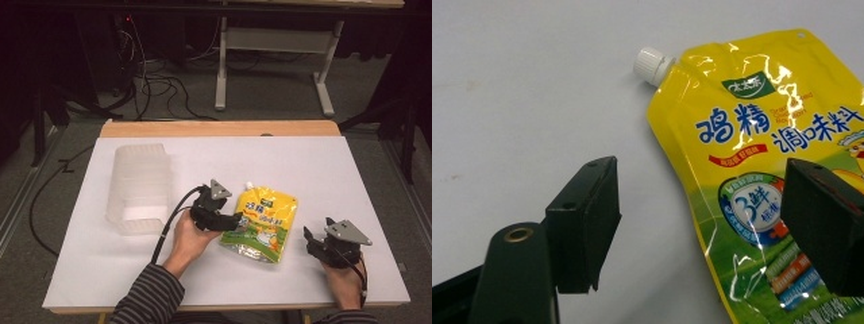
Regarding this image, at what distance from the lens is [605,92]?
0.649 ft

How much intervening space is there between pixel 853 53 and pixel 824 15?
0.049 m

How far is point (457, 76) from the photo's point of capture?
20.8cm

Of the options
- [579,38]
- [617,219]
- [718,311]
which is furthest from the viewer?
[579,38]

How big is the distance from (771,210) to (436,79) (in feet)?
0.741

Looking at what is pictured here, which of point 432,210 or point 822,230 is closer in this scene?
point 822,230

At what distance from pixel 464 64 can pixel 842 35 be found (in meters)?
0.287

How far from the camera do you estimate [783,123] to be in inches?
6.82

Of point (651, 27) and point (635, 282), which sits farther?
point (651, 27)

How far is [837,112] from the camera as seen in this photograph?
173 millimetres

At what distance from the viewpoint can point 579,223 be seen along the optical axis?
0.227 feet

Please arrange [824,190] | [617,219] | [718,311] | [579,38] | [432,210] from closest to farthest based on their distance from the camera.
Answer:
[824,190] → [617,219] → [718,311] → [432,210] → [579,38]

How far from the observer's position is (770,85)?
18.6 cm

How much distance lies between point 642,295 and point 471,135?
0.136m

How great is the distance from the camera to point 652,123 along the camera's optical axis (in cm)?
17.0

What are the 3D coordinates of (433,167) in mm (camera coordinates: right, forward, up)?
(-118, 171, -3)

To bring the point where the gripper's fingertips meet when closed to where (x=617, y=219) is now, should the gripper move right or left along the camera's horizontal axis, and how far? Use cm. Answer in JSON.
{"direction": "left", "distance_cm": 2.9}

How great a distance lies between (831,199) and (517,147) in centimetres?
16.3

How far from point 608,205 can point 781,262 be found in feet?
0.258

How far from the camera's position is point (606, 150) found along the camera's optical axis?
174 mm

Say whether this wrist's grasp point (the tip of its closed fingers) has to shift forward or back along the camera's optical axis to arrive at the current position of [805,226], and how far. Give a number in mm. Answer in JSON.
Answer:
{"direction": "back", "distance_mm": 30}

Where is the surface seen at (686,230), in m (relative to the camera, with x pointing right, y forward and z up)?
(0.020, 0.148, -0.035)

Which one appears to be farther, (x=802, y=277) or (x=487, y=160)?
(x=487, y=160)

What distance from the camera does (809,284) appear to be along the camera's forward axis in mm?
108

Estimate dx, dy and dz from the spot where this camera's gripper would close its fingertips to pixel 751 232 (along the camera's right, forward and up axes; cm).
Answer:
(2.9, 2.0, -2.5)

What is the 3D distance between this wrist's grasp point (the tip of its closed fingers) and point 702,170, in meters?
0.037

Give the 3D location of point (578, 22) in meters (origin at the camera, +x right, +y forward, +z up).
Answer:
(-0.055, 0.237, 0.111)
